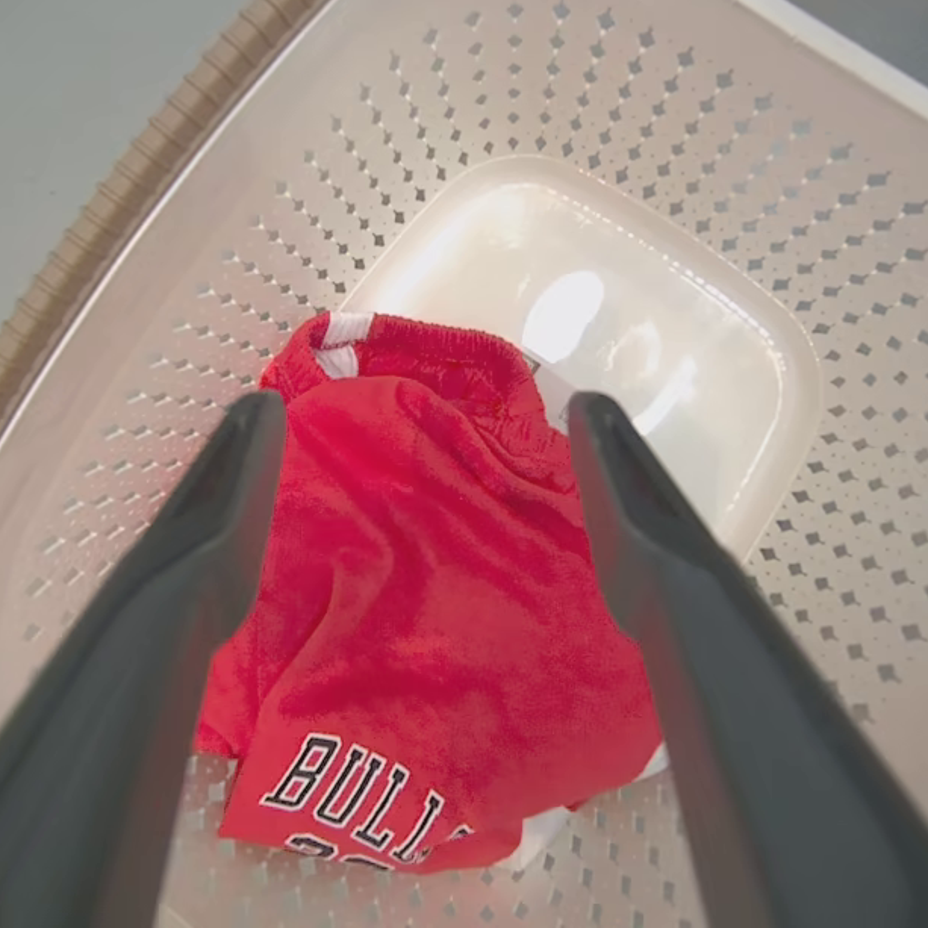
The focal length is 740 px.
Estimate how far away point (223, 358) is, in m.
0.267
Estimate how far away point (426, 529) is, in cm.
22.0
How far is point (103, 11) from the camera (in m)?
0.346
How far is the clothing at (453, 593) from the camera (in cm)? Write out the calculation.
True size: about 15.9 cm
Edges: (404, 870), (500, 339)
Size in pixels = sqrt((500 - 404)^2 + (870 - 339)^2) = 540 px
Distance from the camera = focal length * true size / size in pixels = 740 * 15.9 / 540 = 21.8 cm
